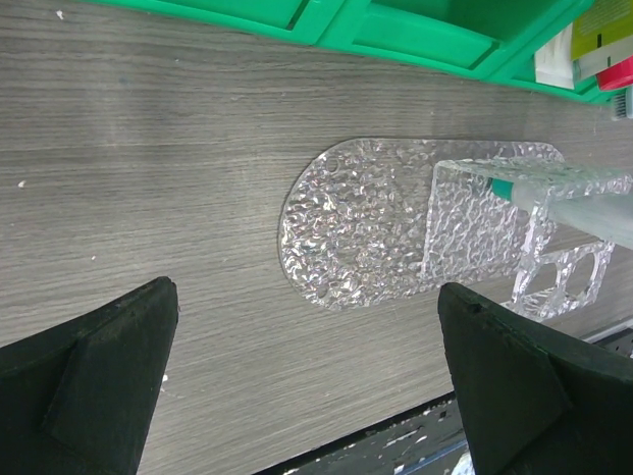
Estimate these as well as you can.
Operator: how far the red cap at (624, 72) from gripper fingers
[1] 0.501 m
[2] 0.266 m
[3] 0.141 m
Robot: [2] 0.266 m
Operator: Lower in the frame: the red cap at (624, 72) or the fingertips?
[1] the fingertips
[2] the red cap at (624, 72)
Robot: [1] the fingertips
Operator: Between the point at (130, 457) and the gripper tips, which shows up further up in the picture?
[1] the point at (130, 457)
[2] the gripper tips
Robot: [2] the gripper tips
